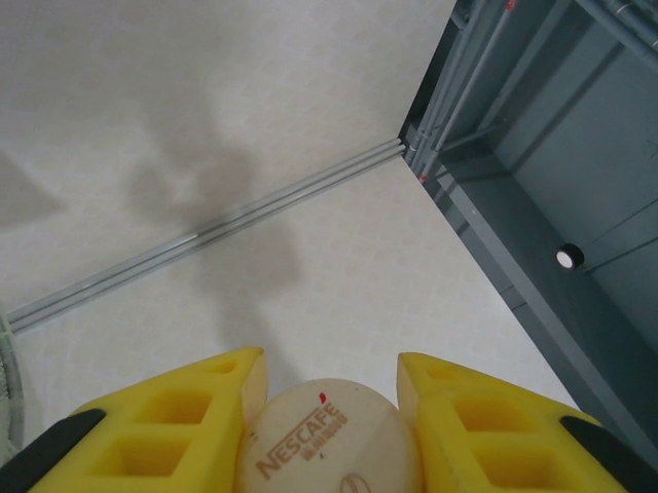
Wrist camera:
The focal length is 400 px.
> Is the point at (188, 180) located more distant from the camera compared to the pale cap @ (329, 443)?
Yes.
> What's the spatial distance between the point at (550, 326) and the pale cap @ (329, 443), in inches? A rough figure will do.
135 in.
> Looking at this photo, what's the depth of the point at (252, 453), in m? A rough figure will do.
0.08 m.
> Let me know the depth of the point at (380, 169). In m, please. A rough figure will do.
0.95 m.
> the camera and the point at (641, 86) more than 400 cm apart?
No.
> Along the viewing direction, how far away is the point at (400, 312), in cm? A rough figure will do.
84 cm.
